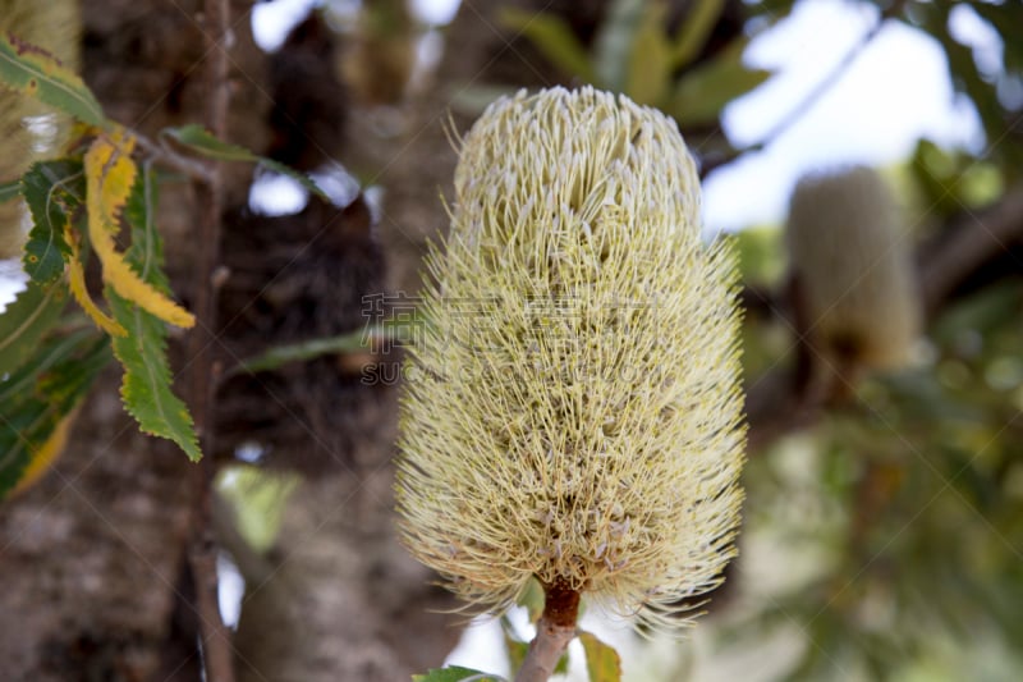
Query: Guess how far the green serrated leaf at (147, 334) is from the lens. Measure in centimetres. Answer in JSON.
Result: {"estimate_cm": 42}
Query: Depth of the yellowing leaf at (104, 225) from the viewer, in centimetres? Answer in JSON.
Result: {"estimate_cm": 42}
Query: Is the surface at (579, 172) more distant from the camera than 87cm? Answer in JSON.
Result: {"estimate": false}
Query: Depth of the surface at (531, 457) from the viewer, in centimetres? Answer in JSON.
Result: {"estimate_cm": 38}
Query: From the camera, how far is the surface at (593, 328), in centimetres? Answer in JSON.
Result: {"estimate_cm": 38}
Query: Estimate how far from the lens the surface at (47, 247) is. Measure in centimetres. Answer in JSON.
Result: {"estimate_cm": 41}
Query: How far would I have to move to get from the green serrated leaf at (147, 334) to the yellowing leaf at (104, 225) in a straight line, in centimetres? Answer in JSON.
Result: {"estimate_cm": 3}
